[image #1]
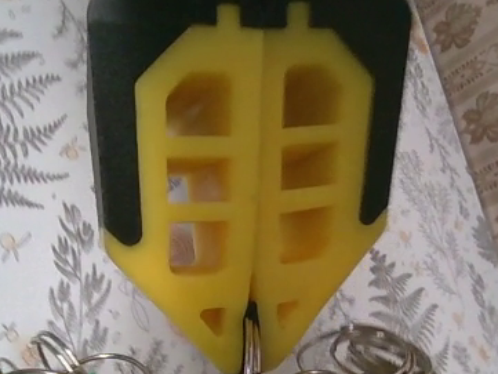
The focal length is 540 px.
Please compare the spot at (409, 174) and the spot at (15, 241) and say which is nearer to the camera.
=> The spot at (15, 241)
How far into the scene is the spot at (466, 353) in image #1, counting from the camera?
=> About 48.4cm
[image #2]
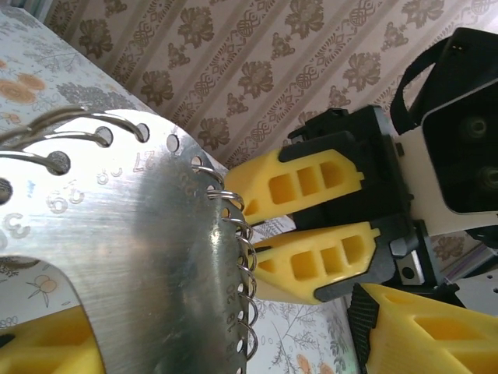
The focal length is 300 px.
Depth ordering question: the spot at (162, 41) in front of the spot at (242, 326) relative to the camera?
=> No
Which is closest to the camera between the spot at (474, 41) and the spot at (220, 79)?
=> The spot at (474, 41)
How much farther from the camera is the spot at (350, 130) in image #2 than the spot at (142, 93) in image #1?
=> 6.8cm
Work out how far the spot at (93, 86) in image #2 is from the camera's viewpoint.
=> About 47.0cm
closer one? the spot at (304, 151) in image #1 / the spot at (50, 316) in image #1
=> The spot at (304, 151) in image #1
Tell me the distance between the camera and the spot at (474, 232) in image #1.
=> About 57.9cm
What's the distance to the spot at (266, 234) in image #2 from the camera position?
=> About 49.5cm
